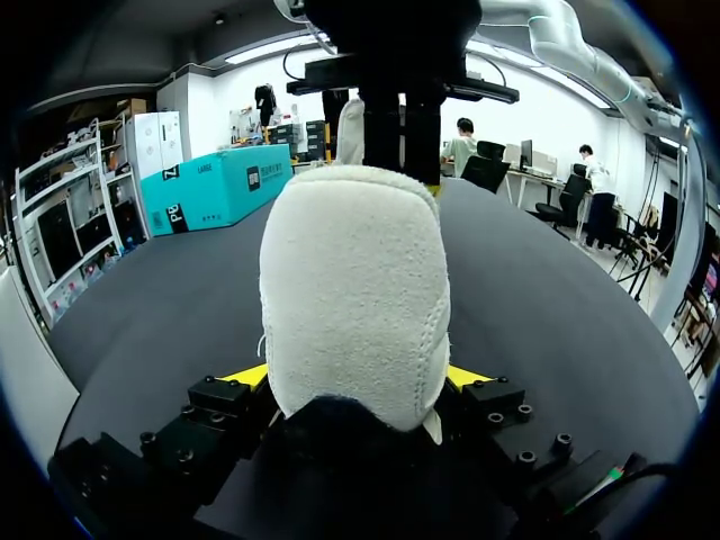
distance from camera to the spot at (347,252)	6.3 centimeters
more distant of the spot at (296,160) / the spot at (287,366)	The spot at (296,160)
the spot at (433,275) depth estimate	6.4 centimeters
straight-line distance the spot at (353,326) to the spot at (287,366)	2.6 centimeters
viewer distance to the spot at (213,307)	20.4 centimeters
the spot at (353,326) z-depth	6.4 centimeters
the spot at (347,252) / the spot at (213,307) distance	20.2 centimeters
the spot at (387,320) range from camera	6.4 centimeters
